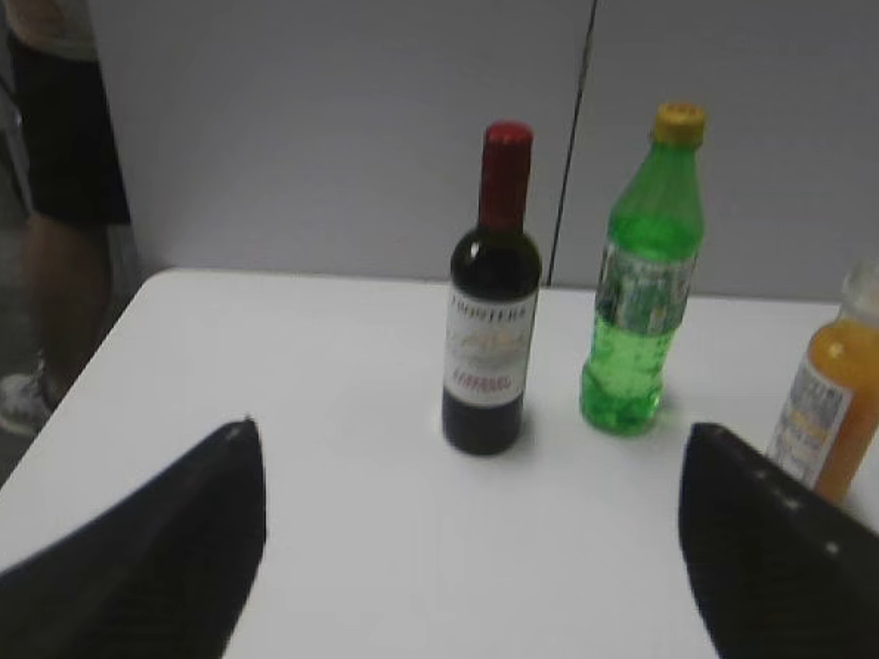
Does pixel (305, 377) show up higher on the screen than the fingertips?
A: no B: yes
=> B
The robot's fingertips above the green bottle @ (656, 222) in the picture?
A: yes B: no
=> B
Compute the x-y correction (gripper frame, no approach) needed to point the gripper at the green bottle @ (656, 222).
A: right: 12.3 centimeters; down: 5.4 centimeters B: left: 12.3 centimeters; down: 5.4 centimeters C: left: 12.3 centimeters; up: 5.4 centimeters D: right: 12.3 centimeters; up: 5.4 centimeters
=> A
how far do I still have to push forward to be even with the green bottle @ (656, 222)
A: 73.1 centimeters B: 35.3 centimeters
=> B
